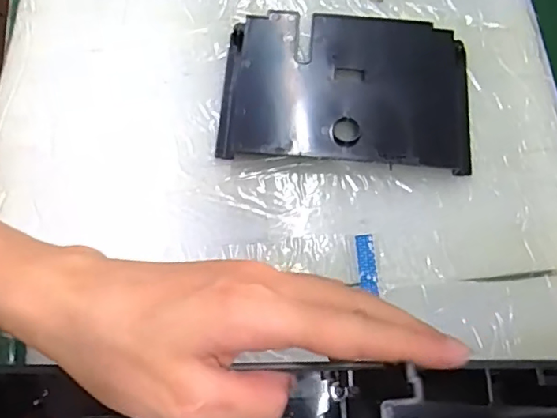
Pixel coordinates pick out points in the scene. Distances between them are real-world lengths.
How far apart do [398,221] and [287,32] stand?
0.168m

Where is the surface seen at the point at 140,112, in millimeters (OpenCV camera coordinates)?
(-104, -73, 400)

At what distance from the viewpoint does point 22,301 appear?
0.203m

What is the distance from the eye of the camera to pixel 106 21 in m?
0.431

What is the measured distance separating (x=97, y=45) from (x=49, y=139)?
0.086 metres

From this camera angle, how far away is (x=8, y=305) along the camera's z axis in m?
0.203

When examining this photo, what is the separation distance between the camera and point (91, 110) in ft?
1.334

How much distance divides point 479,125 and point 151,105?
24.9 centimetres

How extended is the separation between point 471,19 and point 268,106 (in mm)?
188

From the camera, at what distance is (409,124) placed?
14.94 inches

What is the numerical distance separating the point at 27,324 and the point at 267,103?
23.6 cm

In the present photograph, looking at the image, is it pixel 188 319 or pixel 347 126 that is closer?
pixel 188 319

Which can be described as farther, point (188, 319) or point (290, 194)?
point (290, 194)

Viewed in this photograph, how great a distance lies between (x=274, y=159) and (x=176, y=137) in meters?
0.074

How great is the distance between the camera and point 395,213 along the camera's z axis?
1.223 feet

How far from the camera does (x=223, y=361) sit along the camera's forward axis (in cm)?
19.9

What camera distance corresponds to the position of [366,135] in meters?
0.375

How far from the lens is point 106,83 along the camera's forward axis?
1.360 feet

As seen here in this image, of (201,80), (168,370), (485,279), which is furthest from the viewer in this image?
(201,80)

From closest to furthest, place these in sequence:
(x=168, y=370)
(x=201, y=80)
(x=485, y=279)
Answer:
(x=168, y=370) < (x=485, y=279) < (x=201, y=80)

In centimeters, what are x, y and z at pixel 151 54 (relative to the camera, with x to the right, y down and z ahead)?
(-10.0, -12.1, 41.6)

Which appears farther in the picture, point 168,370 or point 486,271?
point 486,271

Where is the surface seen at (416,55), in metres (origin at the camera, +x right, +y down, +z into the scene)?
(0.106, -0.117, 0.397)
